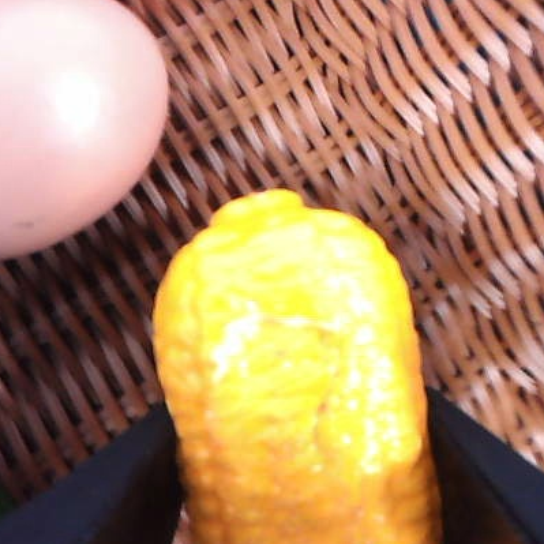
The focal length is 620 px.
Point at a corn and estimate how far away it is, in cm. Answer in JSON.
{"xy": [288, 349], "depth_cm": 9.1}
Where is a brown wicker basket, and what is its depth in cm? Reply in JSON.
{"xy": [473, 90], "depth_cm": 12.8}
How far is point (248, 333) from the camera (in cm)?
9.1
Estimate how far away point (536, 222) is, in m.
0.129
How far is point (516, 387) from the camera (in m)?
0.151
